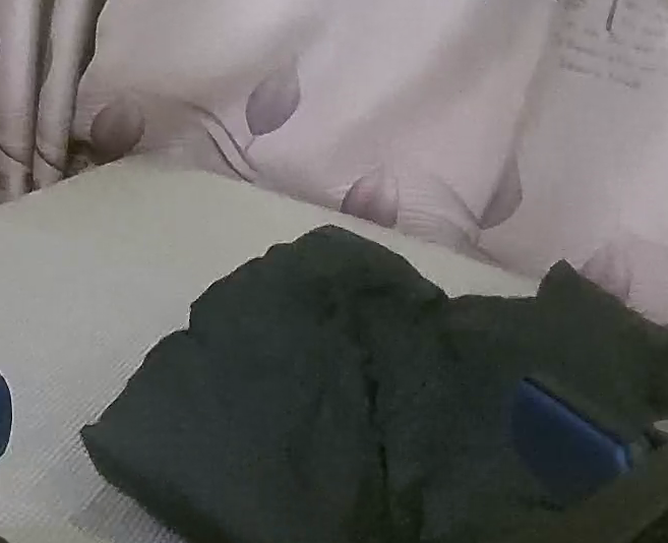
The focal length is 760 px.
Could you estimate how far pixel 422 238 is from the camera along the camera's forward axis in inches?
30.34

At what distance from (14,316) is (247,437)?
195 millimetres

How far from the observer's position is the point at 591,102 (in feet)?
2.136

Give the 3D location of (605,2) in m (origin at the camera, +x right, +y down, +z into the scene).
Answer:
(0.237, -0.224, 0.592)

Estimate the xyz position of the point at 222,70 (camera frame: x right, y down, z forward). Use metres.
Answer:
(-0.111, -0.201, 0.736)

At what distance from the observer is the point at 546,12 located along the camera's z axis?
0.662m

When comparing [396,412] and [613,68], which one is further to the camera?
[613,68]

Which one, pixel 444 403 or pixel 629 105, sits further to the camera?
pixel 629 105

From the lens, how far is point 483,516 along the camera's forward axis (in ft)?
1.118

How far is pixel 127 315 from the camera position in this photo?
472mm

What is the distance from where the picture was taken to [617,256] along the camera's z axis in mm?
735

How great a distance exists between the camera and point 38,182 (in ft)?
2.530

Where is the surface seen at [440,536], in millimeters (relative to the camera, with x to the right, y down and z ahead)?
(49, 119, 324)

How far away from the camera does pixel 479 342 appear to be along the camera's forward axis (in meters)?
0.440

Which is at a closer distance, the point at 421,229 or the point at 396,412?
the point at 396,412

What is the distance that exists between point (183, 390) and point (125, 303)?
0.179 metres

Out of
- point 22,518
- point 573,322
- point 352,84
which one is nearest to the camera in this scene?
point 22,518

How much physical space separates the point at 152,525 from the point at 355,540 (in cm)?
8.7

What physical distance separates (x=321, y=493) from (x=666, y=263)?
55.0cm

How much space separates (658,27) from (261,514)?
0.544 metres

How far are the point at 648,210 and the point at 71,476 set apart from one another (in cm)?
59.4

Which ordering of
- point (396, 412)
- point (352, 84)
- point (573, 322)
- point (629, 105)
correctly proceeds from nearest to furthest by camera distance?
point (396, 412), point (573, 322), point (629, 105), point (352, 84)

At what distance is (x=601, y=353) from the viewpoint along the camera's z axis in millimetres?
458
